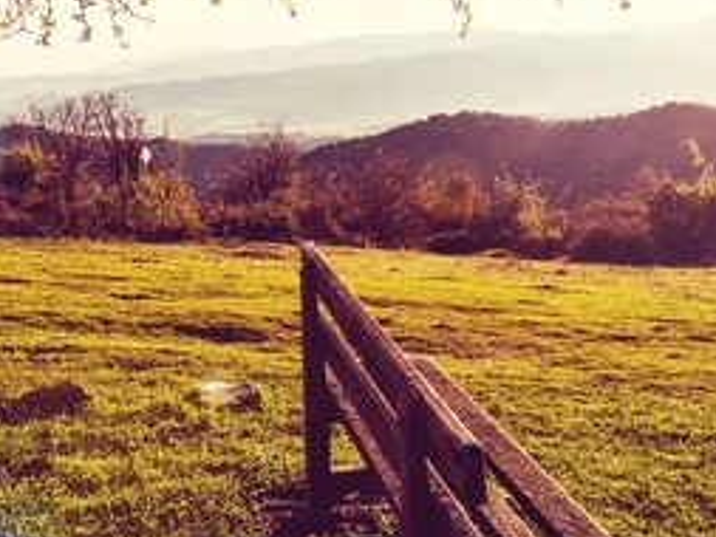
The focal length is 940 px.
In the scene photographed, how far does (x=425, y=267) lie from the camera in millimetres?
23441

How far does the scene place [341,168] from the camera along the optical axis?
3544 cm

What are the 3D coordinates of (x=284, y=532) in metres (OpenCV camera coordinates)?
(-0.49, 1.75, 6.20)

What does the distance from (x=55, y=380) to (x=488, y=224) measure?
905 inches

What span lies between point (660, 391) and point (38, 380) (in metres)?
6.97

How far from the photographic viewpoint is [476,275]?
2206 centimetres

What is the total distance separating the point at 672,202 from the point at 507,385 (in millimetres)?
21203

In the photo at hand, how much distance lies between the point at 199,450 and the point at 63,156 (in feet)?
86.0

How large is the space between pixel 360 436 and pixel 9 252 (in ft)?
58.5

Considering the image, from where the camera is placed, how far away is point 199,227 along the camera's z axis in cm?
2780

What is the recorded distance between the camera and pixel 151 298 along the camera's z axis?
15822 millimetres

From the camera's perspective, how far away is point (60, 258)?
20869 millimetres

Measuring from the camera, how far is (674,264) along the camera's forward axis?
28.1 metres

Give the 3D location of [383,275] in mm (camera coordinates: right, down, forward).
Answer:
(556, 159, 20710)

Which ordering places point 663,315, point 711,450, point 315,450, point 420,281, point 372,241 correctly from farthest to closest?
point 372,241 > point 420,281 > point 663,315 > point 711,450 > point 315,450

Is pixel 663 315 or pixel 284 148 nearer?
pixel 663 315

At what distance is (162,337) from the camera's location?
12.9 meters

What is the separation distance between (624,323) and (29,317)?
933cm

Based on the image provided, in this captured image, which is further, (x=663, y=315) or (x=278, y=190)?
(x=278, y=190)

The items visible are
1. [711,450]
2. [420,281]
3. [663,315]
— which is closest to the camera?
[711,450]

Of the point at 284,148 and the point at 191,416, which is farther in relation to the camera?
the point at 284,148

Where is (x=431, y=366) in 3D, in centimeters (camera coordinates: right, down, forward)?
(53, 71, 682)

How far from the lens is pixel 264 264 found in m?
21.7
